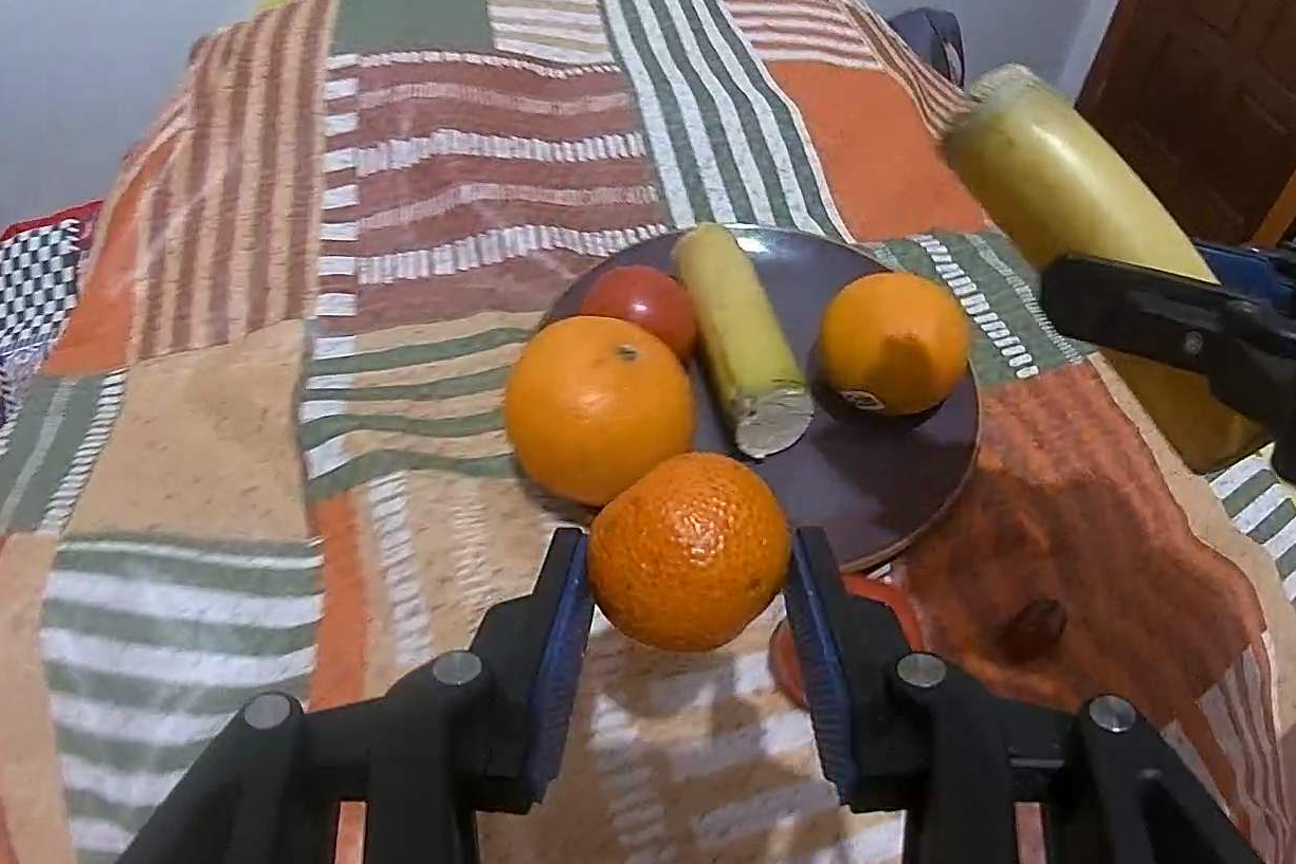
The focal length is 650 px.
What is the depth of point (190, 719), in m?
0.153
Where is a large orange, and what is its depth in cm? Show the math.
Pixel: (595, 392)
Edges: (516, 454), (672, 351)
Span in pixels = √((672 - 516)² + (454 - 351)²) = 187 px
Real span ≈ 6.2 cm
Depth = focal length · real span / span in pixels = 650 · 6.2 / 187 = 21.6 cm
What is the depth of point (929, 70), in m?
0.554
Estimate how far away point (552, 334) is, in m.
0.212
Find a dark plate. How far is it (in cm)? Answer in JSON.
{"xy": [871, 479], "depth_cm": 24.9}
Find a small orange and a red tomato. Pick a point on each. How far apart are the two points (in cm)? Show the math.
Small orange: at (689, 555), depth ≈ 10.0 cm
Red tomato: at (648, 297), depth ≈ 25.6 cm
Offset in the image plane ≈ 6.3 cm
Depth offset = 25.6 - 10.0 = 15.6 cm
Total distance = √(offset in the image plane² + depth offset²) = √(6.3² + 15.6²) = 16.8 cm
